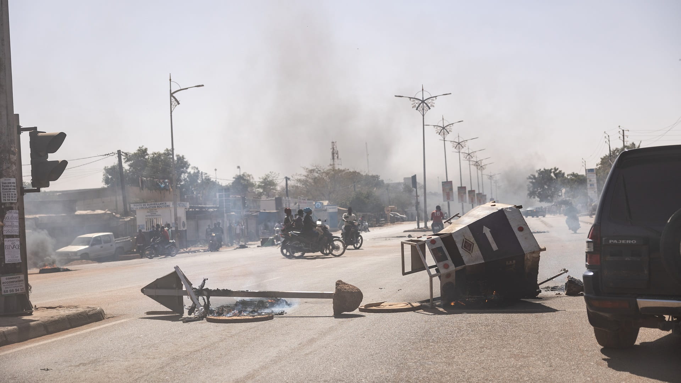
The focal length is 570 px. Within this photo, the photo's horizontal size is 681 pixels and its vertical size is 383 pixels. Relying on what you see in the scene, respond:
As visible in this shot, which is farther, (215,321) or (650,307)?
(215,321)

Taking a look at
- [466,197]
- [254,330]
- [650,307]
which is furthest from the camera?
[466,197]

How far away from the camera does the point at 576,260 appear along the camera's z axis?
15188mm

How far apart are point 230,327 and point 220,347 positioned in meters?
1.30

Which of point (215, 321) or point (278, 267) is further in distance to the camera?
point (278, 267)

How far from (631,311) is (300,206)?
59.6 m

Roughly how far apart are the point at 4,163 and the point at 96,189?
5490 centimetres

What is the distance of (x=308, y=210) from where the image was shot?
69.3 ft

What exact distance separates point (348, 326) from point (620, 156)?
3726 millimetres

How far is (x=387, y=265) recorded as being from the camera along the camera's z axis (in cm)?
1616

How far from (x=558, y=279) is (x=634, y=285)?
23.8ft

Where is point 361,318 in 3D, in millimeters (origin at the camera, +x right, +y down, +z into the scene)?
(289, 1715, 7664)

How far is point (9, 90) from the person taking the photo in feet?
27.6

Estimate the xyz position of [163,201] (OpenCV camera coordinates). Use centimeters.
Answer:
(-1658, 91, 5319)

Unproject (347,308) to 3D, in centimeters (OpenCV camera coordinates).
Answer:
(9, 165, 799)

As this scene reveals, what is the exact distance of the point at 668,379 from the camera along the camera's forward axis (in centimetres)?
432

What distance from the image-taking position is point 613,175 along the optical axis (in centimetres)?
484

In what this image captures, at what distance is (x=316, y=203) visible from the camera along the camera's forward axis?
64188mm

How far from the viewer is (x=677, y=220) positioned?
13.9 ft

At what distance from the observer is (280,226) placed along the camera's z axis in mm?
38344

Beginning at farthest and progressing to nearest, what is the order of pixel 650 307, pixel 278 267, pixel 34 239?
pixel 34 239
pixel 278 267
pixel 650 307

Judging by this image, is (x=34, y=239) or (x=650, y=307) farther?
(x=34, y=239)

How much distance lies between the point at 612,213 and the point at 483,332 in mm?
2218
